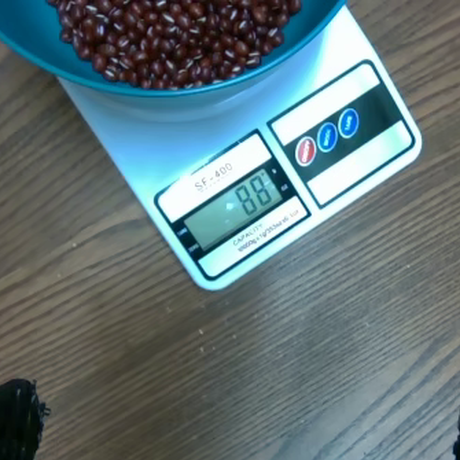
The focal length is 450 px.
Side offset from my fingertips to the blue bowl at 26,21? A rough figure will do. left by 0.10 meters
Can you tell me how I should move the hand, sideways, vertically and forward or back, to get to the white scale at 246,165? A rough figure will do. left by 0.01 meters, up by 0.01 meters, forward by 0.17 meters
Robot, how far are your fingertips from the display at 246,201? A rough figure will do. approx. 0.16 meters
Up or down relative to the camera picture to get the arm pointing at the blue bowl? up
